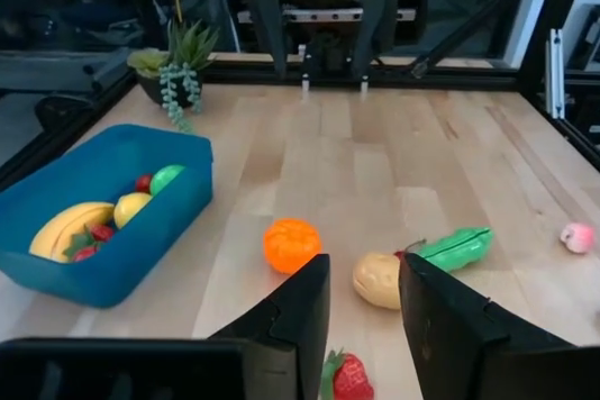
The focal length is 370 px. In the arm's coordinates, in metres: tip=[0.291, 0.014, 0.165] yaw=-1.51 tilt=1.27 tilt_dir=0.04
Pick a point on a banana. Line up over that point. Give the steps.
Banana: at (69, 228)
Spot straight below the gripper: below the image
Offset right in the image ≈ -0.240 m
Offset up in the image ≈ 0.169 m
Image right, in the arm's axes = (cos(yaw), sin(yaw)) = (cos(-1.51), sin(-1.51)) = (0.061, -0.998)
Image up, in the arm's axes = (-sin(yaw), cos(yaw)) = (0.998, 0.061)
Move = offset right · image right + offset up · image up = -0.240 · (0.061, -0.998) + 0.169 · (0.998, 0.061) = (0.154, 0.250) m
Target = tip + move = (0.291, 0.014) + (0.154, 0.250) = (0.445, 0.264) m
Length of the move = √(0.154² + 0.250²) = 0.294 m
Lined up already (within 0.02 m)? 0.294 ≥ 0.02, so no
